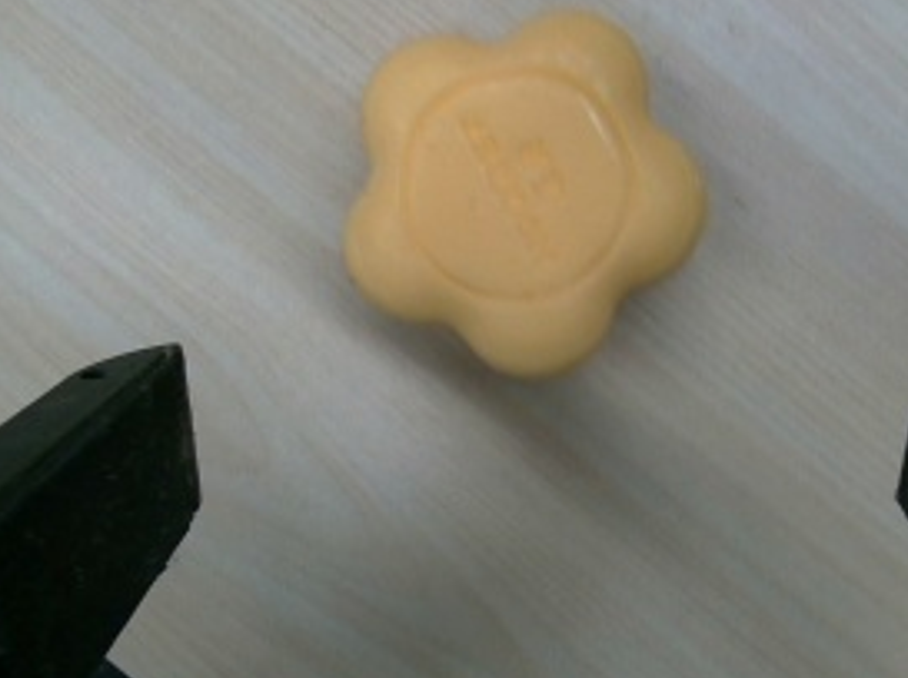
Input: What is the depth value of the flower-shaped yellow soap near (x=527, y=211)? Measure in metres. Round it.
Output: 0.13 metres
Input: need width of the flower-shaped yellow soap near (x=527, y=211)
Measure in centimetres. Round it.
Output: 6 centimetres
